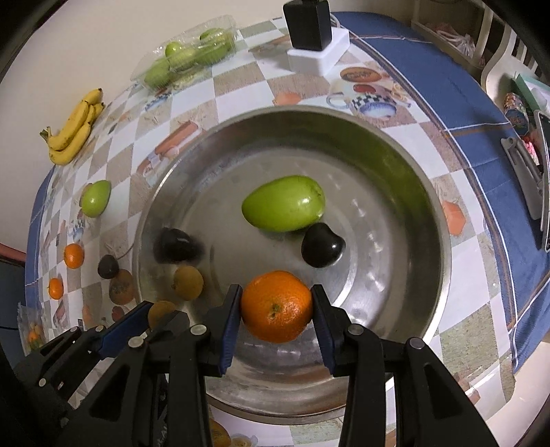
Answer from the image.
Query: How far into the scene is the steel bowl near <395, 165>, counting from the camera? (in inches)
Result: 5 in
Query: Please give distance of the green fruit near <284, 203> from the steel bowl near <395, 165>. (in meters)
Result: 0.09 m
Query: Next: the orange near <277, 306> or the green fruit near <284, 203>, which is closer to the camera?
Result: The orange
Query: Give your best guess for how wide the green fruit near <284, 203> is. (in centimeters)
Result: 4 cm
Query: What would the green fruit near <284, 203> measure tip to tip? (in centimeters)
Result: 6 cm
